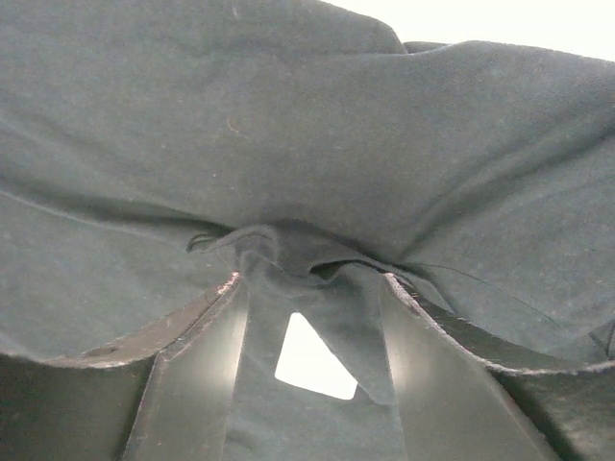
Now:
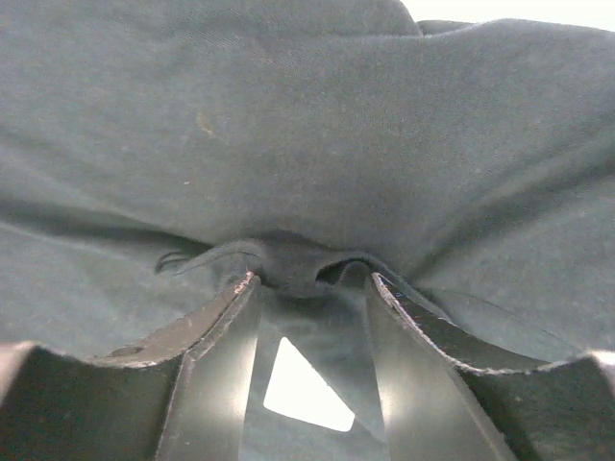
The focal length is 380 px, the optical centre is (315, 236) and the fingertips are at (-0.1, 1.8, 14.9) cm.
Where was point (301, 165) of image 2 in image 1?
[311, 158]
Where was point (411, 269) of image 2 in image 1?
[403, 247]
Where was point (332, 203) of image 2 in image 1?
[336, 190]
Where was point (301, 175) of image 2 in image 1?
[311, 167]
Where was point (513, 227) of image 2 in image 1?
[487, 208]
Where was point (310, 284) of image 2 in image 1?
[314, 269]
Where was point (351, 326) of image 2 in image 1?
[353, 297]
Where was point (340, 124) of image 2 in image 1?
[343, 124]
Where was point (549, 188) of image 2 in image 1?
[514, 176]
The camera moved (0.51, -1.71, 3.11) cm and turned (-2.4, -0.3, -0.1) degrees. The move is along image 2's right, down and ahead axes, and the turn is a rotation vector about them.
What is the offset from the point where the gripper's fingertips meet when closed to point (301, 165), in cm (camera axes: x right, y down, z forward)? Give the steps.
In image 1: (311, 158)
Lens distortion: small
With the camera's turn undone = (311, 158) rotated by (2.4, 0.3, 0.1) degrees = (313, 141)
Parallax in y = 141 - 165 = -24 px
Pixels from centre = 141 - 236 = -95 px
Depth = (focal length · move down - pixels from centre · move ahead) / parallax = (380 · (-1.71) - (-95) · 3.11) / (-24) = (-649.8 - (-295.45)) / (-24) = -354.35 / (-24) = 14.8 cm
Right of the camera = (x - centre x) · depth / focal length = (301 - 315) · 14.8 / 380 = -0.5 cm
Down from the camera = (y - centre y) · depth / focal length = (165 - 236) · 14.8 / 380 = -2.8 cm
Offset = (right, down, depth) - fingertips = (-0.5, -2.8, 14.8) - (-0.1, 1.8, 14.9) = (-0.4, -4.6, -0.1) cm
Would the fingertips close on that exact spot? no
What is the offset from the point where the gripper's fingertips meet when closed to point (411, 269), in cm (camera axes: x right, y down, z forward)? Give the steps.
In image 1: (403, 247)
Lens distortion: small
With the camera's turn undone = (403, 247) rotated by (2.4, 0.3, 0.1) degrees = (405, 231)
Parallax in y = 231 - 269 = -38 px
Pixels from centre = 231 - 236 = -5 px
Depth = (focal length · move down - pixels from centre · move ahead) / parallax = (380 · (-1.71) - (-5) · 3.11) / (-38) = (-649.8 - (-15.55)) / (-38) = -634.25 / (-38) = 16.7 cm
Right of the camera = (x - centre x) · depth / focal length = (411 - 315) · 16.7 / 380 = 4.2 cm
Down from the camera = (y - centre y) · depth / focal length = (269 - 236) · 16.7 / 380 = 1.5 cm
Offset = (right, down, depth) - fingertips = (4.2, 1.5, 16.7) - (-0.1, 1.8, 14.9) = (4.3, -0.3, 1.8) cm
Would the fingertips close on that exact spot? maybe
